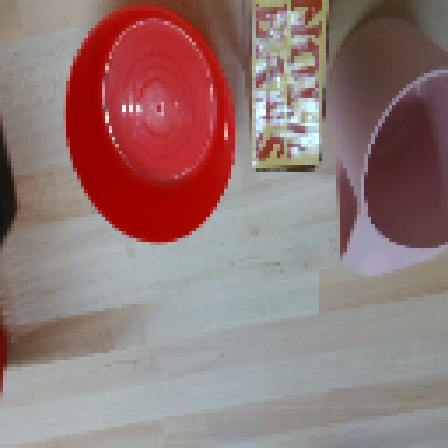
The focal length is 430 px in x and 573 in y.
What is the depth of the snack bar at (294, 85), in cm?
20.3
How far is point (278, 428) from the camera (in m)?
0.450
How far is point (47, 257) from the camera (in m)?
0.375
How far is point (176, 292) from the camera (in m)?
0.390
